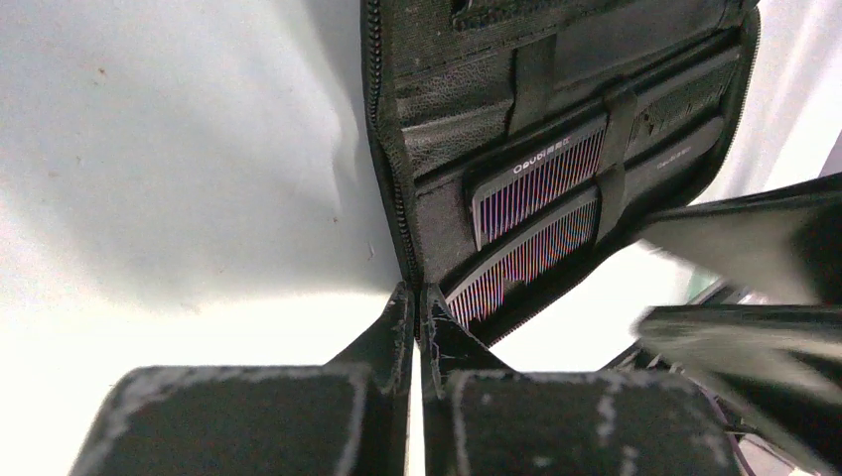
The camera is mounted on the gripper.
Operator: How far is it from the fingertips to the black comb @ [536, 176]? Use millimeters.
Robot: It's 60 millimeters.
Operator: How far is the black pouch from my fingertips? Use millimeters.
Robot: Estimated at 82 millimeters.
